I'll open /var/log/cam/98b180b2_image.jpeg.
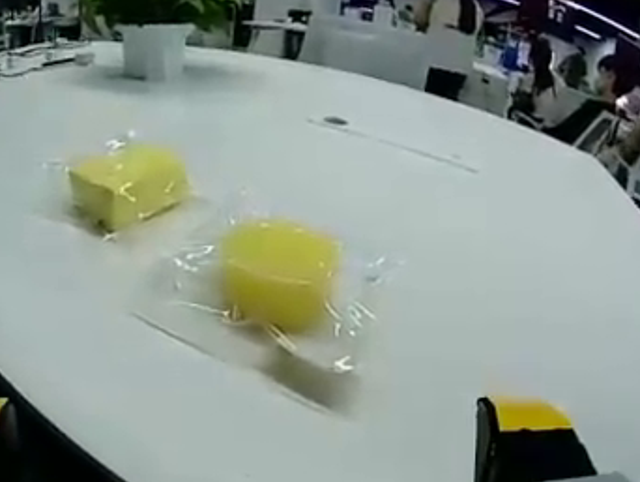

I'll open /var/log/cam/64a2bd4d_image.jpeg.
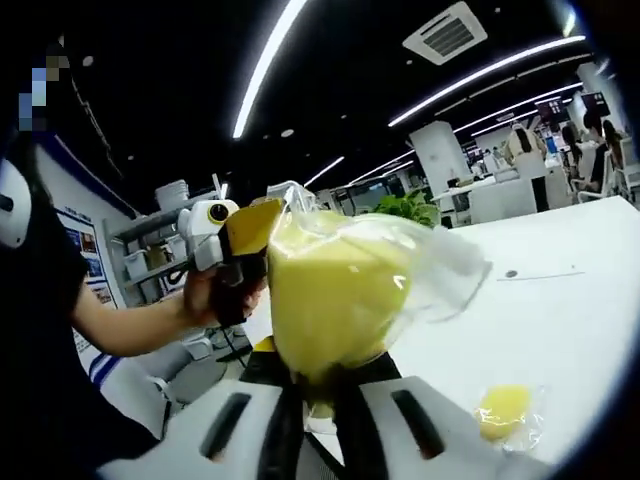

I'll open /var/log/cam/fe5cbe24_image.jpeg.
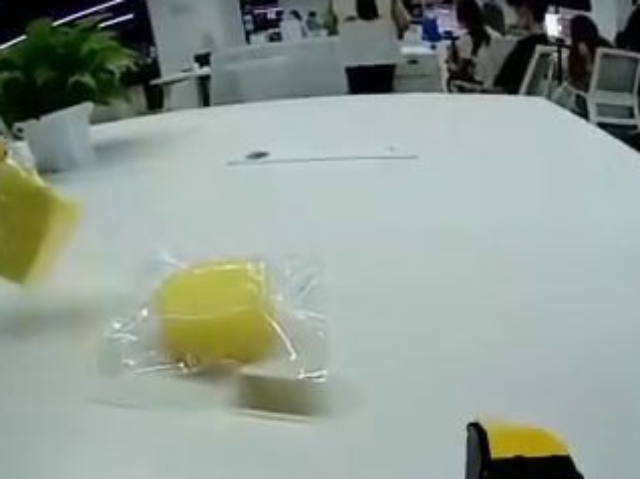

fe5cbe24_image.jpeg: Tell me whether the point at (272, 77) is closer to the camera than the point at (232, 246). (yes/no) no
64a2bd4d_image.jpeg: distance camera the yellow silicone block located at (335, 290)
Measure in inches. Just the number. 2.5
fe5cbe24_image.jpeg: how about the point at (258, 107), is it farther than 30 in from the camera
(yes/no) yes
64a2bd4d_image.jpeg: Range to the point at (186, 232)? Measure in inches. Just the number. 7.8
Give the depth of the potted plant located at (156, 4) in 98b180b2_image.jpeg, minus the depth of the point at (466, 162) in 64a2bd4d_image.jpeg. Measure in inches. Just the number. -141.2
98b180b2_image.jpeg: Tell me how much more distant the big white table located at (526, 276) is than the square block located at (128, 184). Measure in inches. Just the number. 2.7
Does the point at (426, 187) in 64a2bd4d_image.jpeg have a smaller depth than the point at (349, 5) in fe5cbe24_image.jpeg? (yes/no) no
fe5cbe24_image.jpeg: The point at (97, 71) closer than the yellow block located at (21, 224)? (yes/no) no
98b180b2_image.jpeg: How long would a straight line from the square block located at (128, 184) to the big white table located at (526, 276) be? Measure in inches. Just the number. 14.8
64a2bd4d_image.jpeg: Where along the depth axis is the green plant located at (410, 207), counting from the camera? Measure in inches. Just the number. 28.9
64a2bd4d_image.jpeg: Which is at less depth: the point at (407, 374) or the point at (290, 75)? point at (407, 374)
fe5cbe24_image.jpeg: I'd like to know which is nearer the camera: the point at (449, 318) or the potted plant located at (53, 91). point at (449, 318)
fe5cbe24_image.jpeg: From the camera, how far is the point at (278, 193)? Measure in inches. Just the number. 19.9
